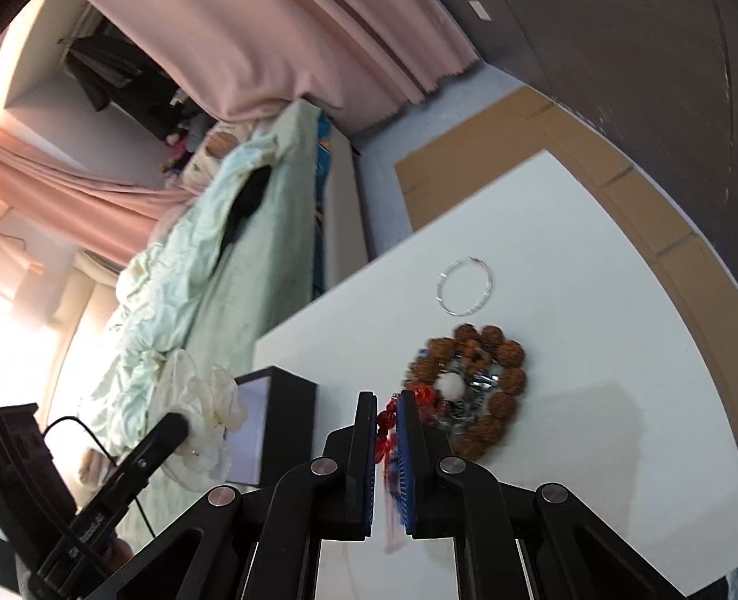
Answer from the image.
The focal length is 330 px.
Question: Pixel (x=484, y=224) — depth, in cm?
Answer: 27.7

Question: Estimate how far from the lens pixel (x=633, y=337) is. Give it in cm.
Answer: 15.3

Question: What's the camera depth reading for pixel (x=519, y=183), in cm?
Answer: 26.7

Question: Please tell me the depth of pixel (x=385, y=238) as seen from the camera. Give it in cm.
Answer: 112.8

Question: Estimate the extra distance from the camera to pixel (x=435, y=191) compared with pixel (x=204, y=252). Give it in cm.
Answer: 29.6

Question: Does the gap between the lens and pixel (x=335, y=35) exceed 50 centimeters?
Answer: Yes.

